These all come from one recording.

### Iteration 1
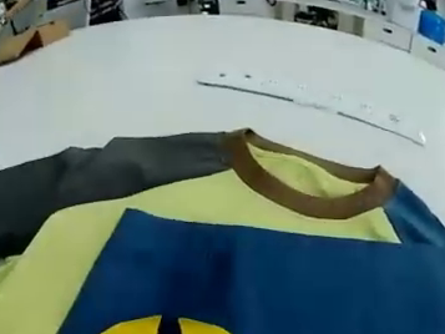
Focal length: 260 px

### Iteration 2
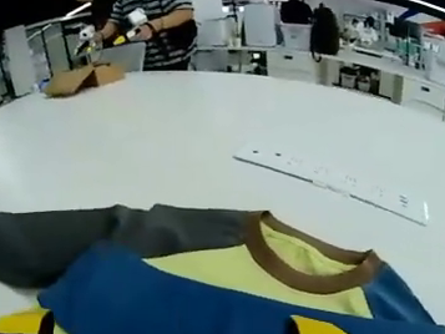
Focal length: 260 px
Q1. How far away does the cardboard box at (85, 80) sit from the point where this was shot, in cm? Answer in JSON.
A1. {"value_cm": 99.3}

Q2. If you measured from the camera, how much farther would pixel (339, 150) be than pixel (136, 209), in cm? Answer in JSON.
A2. {"value_cm": 12.9}

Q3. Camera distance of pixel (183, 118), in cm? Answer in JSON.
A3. {"value_cm": 54.9}

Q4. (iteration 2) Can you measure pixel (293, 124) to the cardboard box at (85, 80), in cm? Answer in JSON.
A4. {"value_cm": 91.7}

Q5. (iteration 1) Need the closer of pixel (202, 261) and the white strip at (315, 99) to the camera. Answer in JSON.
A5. {"value": "pixel (202, 261)"}

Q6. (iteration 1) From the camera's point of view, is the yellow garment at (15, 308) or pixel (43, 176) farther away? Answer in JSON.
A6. {"value": "pixel (43, 176)"}

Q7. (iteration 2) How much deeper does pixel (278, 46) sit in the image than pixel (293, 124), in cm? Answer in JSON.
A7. {"value_cm": 163.1}

